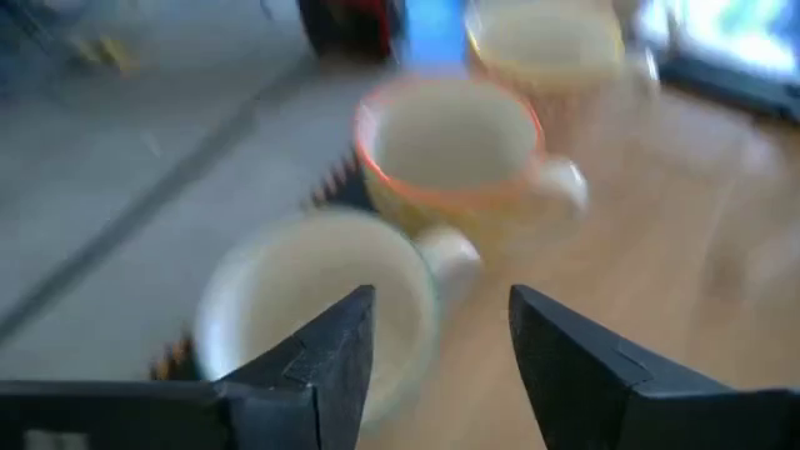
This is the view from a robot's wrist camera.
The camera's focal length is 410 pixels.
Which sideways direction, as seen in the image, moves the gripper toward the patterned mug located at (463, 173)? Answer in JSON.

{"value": "right"}

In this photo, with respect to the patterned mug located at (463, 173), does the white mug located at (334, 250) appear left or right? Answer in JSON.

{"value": "left"}

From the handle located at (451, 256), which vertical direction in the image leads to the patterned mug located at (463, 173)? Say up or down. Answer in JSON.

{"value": "up"}

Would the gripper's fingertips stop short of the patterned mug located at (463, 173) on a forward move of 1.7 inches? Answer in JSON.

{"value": true}

